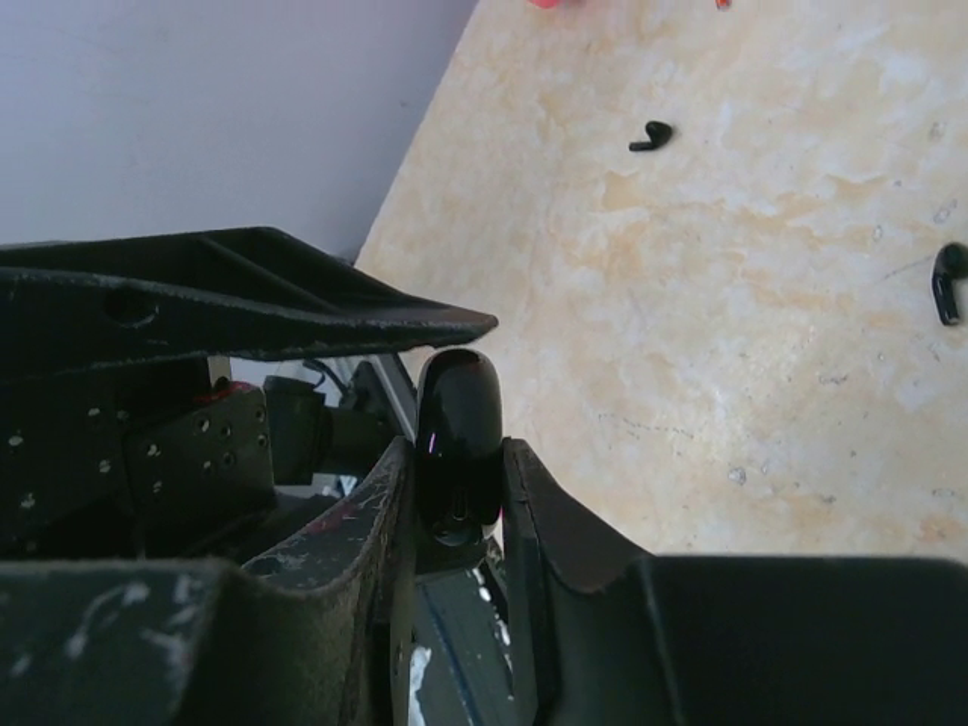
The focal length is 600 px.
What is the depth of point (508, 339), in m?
0.459
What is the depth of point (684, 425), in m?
0.326
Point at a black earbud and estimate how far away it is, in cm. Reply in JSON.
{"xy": [953, 257], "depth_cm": 23.2}
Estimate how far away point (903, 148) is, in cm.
26.2
